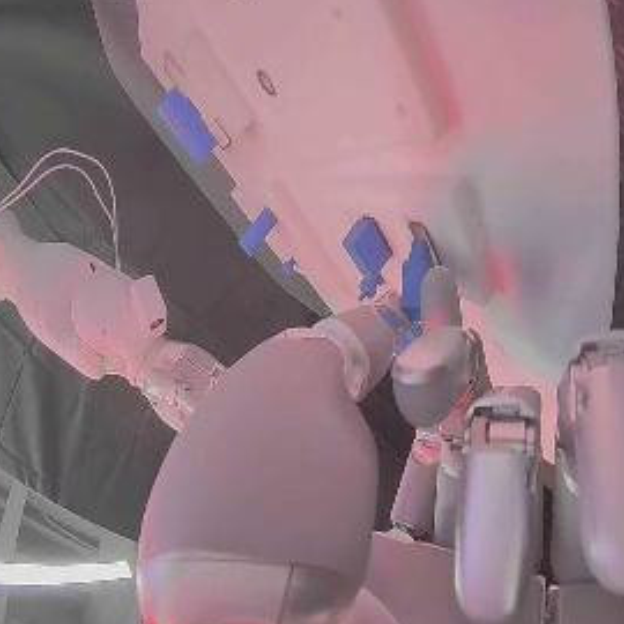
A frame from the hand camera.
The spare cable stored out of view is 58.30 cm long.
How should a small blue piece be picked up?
Pinch it gently by its sides between the fingertips and lift it clear without scraping the surface around it.
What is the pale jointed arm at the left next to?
The large rounded robot thumb
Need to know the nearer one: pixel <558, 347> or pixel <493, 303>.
Pixel <558, 347>
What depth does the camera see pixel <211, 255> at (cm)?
~116.2 cm
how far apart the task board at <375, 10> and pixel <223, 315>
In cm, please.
~124.2 cm
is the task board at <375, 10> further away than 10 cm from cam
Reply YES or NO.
NO
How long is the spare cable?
58.30 cm
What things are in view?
A large pale pinkish panel, several blue pieces, robot fingers, a jointed robot arm with thin cables, and a dark backdrop.
